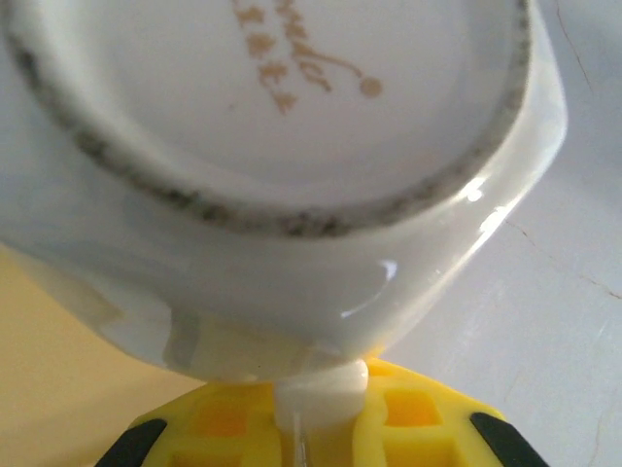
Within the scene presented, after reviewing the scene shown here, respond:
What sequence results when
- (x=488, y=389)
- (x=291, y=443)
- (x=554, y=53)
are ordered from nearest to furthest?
(x=291, y=443) → (x=488, y=389) → (x=554, y=53)

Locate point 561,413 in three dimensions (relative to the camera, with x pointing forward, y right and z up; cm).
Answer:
(23.3, 15.4, -11.2)

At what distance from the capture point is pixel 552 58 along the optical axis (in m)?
0.265

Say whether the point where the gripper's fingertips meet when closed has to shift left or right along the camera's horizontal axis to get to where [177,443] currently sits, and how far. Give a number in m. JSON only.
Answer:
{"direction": "left", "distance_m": 0.022}

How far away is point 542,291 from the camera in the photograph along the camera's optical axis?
0.798ft

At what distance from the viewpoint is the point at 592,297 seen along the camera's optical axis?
24.8 centimetres

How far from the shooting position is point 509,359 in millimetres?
233

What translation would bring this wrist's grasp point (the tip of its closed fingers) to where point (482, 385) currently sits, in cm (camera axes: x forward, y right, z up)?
(13.4, 10.1, -5.7)

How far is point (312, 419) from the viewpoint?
64 mm

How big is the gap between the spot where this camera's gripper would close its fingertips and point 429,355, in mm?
153

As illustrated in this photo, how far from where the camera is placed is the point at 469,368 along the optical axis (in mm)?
228

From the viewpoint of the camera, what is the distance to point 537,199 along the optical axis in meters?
0.252

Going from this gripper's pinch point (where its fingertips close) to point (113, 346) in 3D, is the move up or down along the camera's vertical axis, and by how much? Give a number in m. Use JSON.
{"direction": "down", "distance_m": 0.024}

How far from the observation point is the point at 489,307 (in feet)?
0.773

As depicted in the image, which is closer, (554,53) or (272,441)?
(272,441)

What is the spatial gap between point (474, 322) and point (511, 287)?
0.034 meters

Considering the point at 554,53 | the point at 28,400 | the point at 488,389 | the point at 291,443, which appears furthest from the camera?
the point at 554,53

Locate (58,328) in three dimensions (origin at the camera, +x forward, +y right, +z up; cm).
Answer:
(19.4, -13.0, -4.9)

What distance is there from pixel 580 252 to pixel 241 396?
0.264 metres

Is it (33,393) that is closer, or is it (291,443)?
(291,443)

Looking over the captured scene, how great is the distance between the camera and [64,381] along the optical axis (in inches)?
7.52

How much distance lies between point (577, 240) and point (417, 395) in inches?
9.58

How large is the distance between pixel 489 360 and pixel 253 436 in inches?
8.32

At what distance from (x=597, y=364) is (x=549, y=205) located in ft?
0.346

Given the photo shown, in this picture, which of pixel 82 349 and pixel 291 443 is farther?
pixel 82 349

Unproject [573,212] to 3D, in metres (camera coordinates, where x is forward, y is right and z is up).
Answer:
(0.255, 0.177, 0.014)
